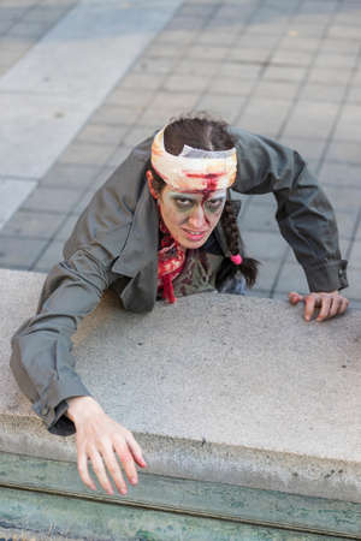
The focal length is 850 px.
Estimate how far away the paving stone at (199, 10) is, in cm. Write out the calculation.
Edges: (178, 9), (215, 11)
Real size ≈ 31.5 cm
Apparent size = √((215 − 178)² + (11 − 9)²) = 37 px
Distance = focal length × real size / apparent size = 850 × 31.5 / 37 = 723.6 cm
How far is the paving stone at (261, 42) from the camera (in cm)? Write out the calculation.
Edges: (238, 42), (277, 44)
Real size ≈ 29.9 cm
Apparent size = √((277 − 238)² + (44 − 42)²) = 39 px
Distance = focal length × real size / apparent size = 850 × 29.9 / 39 = 651.7 cm
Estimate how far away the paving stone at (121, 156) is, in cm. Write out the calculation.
Edges: (130, 145), (109, 167)
Real size ≈ 18.6 cm
Apparent size = √((130 − 109)² + (167 − 145)²) = 30 px
Distance = focal length × real size / apparent size = 850 × 18.6 / 30 = 527.0 cm
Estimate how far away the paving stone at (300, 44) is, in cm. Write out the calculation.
Edges: (282, 40), (317, 48)
Real size ≈ 27.9 cm
Apparent size = √((317 − 282)² + (48 − 40)²) = 36 px
Distance = focal length × real size / apparent size = 850 × 27.9 / 36 = 658.8 cm
